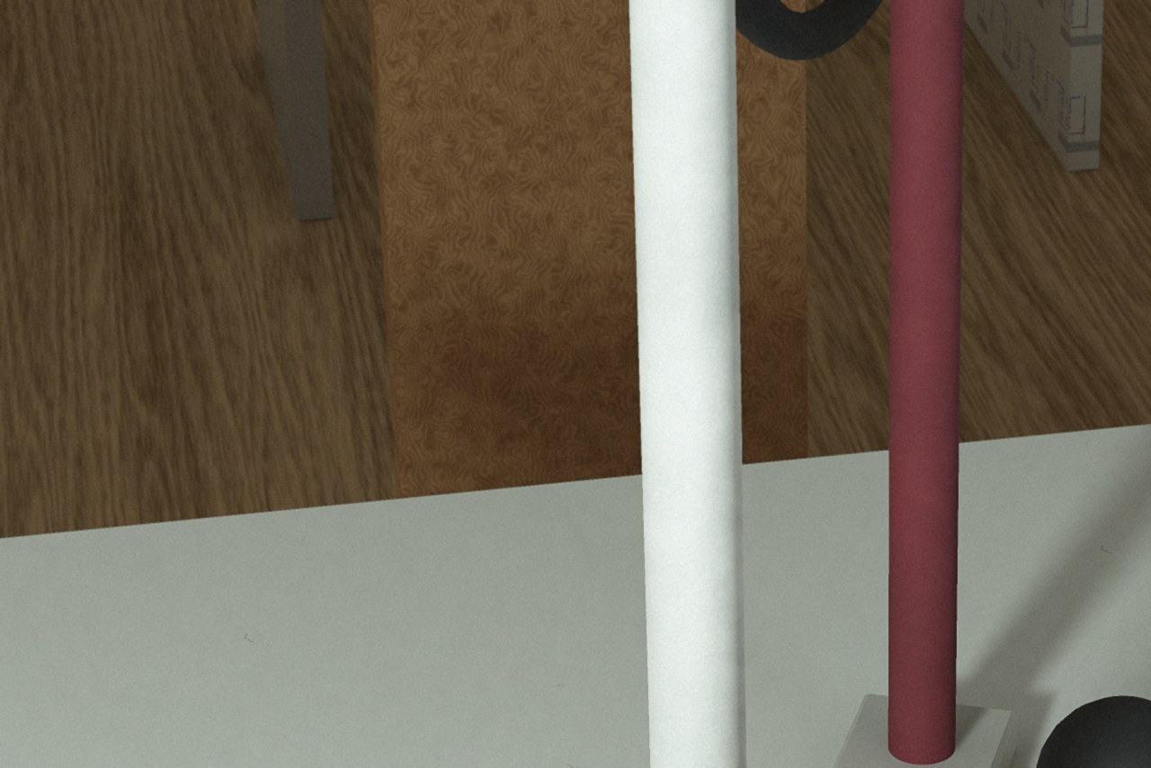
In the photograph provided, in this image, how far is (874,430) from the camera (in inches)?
135.17

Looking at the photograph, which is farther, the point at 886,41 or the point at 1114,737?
the point at 886,41

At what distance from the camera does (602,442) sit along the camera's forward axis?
264.1cm

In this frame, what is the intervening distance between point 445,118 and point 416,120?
0.018m

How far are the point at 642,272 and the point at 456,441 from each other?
1687 millimetres

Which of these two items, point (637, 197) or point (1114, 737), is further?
point (1114, 737)

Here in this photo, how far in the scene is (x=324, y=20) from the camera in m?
4.368

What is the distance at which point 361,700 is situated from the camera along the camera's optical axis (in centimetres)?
138.6

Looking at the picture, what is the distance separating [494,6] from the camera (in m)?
2.495

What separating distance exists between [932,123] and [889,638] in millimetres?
186

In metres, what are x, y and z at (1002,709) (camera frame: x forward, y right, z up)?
(1.338, 0.144, -0.110)

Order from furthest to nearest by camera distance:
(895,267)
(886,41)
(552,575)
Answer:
(886,41) → (552,575) → (895,267)

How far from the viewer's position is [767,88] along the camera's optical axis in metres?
2.547

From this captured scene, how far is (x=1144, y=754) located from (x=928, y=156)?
20.1 cm

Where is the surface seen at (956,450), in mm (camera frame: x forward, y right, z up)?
(1263, 121, -21)

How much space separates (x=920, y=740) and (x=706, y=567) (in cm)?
35.2

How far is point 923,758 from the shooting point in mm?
1307

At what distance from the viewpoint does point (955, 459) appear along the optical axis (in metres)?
1.264

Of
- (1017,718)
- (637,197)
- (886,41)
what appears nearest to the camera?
(637,197)

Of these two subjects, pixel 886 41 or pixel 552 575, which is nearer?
pixel 552 575

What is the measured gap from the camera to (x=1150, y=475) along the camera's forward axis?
4.982ft

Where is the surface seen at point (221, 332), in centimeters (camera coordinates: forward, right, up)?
(365.4, -32.7, 4.8)

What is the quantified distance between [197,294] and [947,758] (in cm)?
247.6
